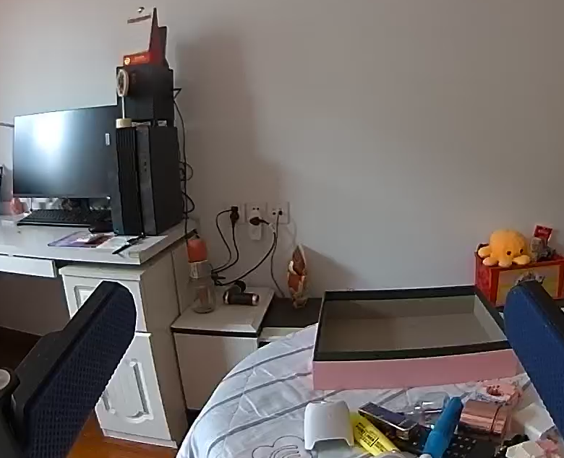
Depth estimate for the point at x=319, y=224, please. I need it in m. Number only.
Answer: 1.710
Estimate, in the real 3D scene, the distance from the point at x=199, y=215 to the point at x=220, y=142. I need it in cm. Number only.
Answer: 30.4
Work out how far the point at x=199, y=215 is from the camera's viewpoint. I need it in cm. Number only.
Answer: 176.8
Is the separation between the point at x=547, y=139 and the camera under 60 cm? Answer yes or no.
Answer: no
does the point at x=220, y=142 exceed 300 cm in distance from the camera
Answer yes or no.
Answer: no
